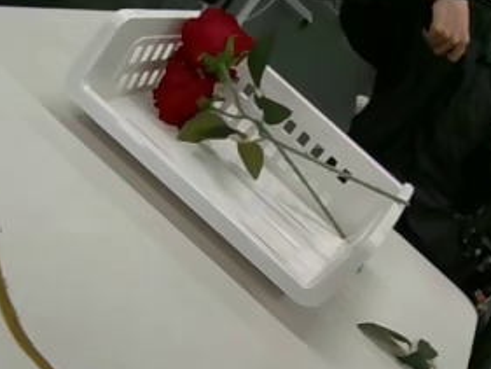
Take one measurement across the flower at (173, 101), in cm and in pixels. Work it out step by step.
Actual size ≈ 7.5 cm
Endpoints: (160, 120), (195, 70)
Size in pixels = √((195 − 160)² + (120 − 70)²) = 61 px
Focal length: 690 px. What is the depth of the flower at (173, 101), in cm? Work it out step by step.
Distance from the camera = focal length × actual size / size in pixels = 690 × 7.5 / 61 = 84.8 cm
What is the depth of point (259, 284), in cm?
73.7
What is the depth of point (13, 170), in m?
0.612
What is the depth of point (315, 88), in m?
4.371
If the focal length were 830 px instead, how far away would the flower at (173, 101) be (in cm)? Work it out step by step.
Distance from the camera = focal length × actual size / size in pixels = 830 × 7.5 / 61 = 102.0 cm
